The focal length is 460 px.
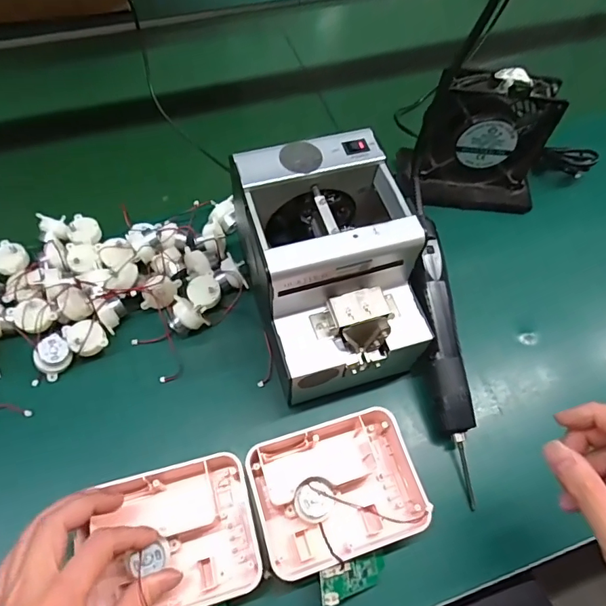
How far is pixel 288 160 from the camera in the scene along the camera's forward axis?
374 millimetres

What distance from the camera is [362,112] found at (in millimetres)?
623

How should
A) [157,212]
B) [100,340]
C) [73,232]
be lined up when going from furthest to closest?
1. [157,212]
2. [73,232]
3. [100,340]

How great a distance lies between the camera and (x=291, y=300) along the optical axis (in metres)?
0.385

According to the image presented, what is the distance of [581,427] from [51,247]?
1.576 feet

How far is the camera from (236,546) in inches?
14.57

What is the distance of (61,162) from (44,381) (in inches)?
9.79

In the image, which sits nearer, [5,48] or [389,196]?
[389,196]

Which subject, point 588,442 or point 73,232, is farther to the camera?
point 73,232

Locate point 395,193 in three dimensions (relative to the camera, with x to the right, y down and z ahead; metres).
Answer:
(0.075, -0.088, 0.372)

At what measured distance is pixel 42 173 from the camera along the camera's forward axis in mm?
510

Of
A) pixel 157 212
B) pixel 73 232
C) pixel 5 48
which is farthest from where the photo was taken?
pixel 5 48

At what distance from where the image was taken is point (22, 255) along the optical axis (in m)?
0.466

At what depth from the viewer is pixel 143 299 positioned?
0.455 metres

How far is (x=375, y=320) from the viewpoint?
365 millimetres

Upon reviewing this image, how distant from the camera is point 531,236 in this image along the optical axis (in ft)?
2.443

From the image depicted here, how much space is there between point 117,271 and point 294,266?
0.640ft

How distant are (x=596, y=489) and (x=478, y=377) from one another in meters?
0.182

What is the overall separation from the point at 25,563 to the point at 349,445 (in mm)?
249

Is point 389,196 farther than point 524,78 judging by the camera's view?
No

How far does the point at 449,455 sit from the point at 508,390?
0.086 meters

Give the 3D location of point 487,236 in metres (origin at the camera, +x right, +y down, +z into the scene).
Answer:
(0.317, -0.114, 0.792)

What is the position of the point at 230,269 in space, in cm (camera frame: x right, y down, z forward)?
(-7.2, -3.3, 45.7)
